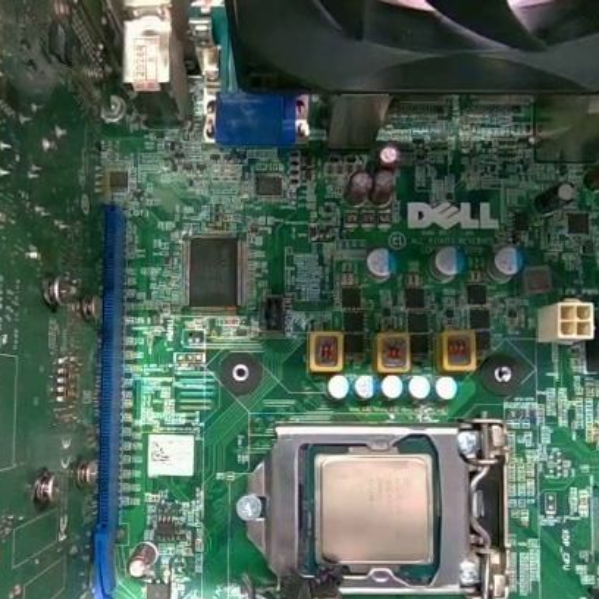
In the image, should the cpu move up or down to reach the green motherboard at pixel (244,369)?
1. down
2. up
2.
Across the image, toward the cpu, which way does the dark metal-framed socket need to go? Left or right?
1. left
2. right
1.
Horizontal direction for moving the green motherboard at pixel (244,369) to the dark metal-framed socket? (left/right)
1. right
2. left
1.
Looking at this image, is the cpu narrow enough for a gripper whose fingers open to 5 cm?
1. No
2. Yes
2.
